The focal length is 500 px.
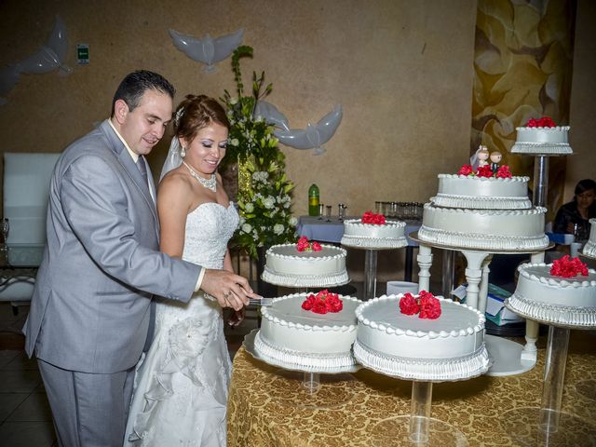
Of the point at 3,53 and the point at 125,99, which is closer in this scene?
the point at 125,99

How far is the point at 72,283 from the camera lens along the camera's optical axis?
6.56 feet

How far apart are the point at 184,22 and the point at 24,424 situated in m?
5.70

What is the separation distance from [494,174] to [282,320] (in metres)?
1.41

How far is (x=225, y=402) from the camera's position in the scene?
2.53 metres

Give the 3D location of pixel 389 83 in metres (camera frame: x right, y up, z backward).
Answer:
(1.38, 2.11, -7.53)

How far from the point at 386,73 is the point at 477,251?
5.81 metres

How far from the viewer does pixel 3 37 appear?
723 cm

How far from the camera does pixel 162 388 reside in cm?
243

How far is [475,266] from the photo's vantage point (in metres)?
2.28

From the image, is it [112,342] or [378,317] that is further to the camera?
[112,342]

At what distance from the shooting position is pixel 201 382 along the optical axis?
97.7 inches

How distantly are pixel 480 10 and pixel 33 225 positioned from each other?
266 inches

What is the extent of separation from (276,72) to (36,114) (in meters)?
3.58

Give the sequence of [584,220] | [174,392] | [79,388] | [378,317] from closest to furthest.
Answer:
[378,317] < [79,388] < [174,392] < [584,220]

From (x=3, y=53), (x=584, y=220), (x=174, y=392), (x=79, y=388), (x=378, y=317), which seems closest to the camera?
(x=378, y=317)

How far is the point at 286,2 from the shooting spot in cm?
730

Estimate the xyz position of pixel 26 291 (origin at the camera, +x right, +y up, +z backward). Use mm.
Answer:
(-2646, -667, -4867)

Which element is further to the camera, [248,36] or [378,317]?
[248,36]

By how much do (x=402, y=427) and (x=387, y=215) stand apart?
5.01m

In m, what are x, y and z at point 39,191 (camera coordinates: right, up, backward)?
(-2.93, 0.36, -5.66)

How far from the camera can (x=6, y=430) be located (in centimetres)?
355

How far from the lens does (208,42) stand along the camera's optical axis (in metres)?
7.25
